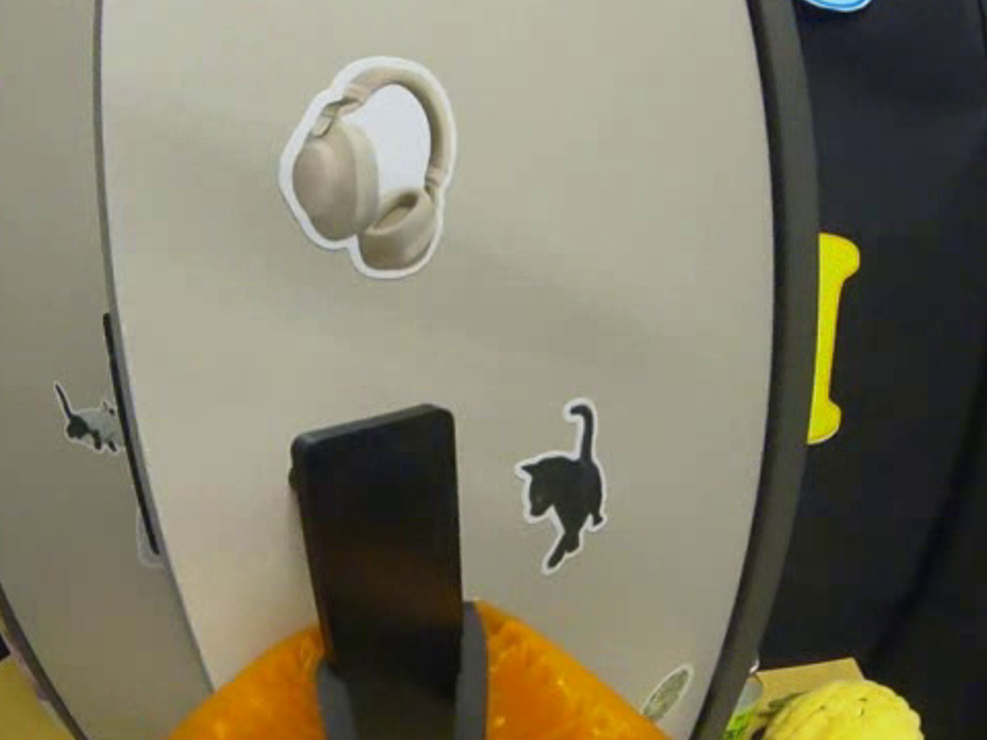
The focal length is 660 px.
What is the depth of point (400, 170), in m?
0.13
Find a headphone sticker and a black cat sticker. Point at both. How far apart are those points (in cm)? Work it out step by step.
Headphone sticker: pixel (367, 217), depth ~ 13.0 cm
Black cat sticker: pixel (569, 495), depth ~ 15.5 cm
Difference across the image ~ 8.7 cm
Depth difference = 15.5 - 13.0 = 2.5 cm
Total distance = sqrt(difference across the image**2 + depth difference**2) = sqrt(8.7**2 + 2.5**2) = 9.1 cm
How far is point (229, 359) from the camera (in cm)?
12.3
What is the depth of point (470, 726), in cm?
9.5
